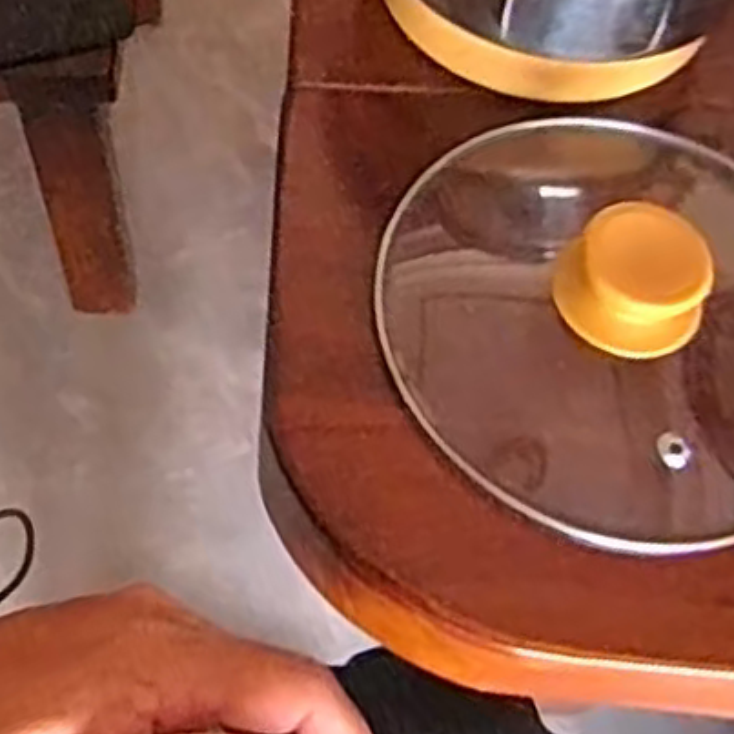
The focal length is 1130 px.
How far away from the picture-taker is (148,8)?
4.162 ft

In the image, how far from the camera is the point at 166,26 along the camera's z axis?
50.27 inches

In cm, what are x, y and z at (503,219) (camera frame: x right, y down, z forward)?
(5.1, -5.7, 44.5)

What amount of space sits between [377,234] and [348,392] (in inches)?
2.32

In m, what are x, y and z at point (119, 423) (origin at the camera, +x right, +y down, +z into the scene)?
(-0.242, 0.055, 1.103)

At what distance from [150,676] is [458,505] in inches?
4.80

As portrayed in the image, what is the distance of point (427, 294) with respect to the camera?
45.5 cm

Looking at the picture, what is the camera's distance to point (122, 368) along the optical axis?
111.7 centimetres

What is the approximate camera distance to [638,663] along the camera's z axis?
362 millimetres

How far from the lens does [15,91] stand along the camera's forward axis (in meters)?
0.761

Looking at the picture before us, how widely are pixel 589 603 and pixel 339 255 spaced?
5.22 inches

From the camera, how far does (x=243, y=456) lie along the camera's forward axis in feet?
3.588

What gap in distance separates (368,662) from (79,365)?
26.08 inches

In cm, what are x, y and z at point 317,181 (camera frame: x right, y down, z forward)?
(-1.8, -6.8, 41.3)

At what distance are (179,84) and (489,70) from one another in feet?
2.957

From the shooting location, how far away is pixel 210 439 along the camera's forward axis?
1101 mm

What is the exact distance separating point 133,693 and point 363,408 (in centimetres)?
12.9

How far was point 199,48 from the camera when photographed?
4.211 feet
